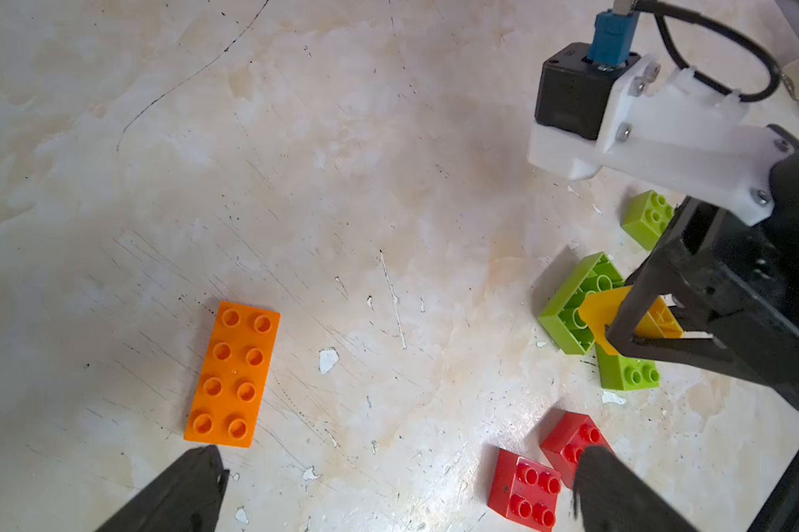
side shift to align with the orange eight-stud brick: left by 8.0 cm
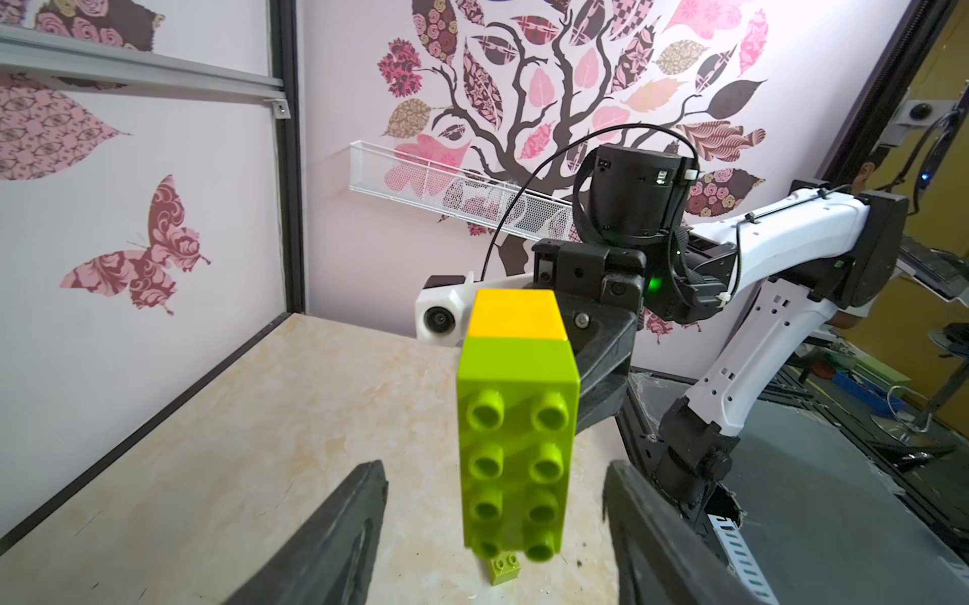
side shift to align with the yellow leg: right by 1.0 cm
